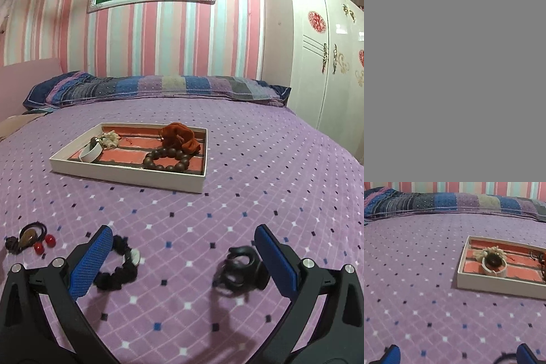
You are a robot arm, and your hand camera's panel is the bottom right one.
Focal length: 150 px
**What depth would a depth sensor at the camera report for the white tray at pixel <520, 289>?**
27.4 cm

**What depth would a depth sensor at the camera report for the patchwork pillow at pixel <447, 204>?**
106.0 cm

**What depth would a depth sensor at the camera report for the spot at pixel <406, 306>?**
25.3 cm

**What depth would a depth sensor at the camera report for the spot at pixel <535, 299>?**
27.3 cm

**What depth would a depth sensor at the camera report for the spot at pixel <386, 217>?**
106.3 cm

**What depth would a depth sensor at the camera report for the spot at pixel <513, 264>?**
39.8 cm

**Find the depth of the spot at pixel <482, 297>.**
27.6 cm

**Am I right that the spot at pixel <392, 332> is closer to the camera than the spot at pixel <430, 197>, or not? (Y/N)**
Y

